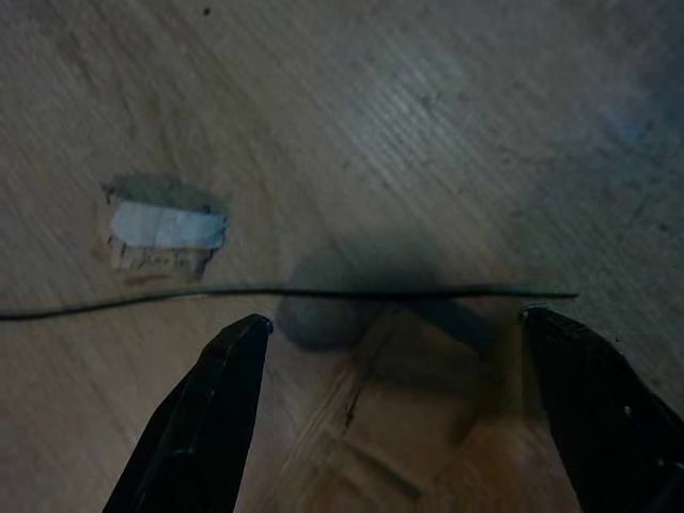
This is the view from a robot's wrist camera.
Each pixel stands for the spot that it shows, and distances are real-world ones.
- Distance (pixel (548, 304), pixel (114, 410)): 5 in
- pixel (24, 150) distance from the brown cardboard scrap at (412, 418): 5 in
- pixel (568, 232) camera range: 4 in
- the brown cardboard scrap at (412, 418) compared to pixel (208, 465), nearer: pixel (208, 465)
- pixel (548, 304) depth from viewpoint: 4 in
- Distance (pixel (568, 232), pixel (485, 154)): 1 in
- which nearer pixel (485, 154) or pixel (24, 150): pixel (485, 154)
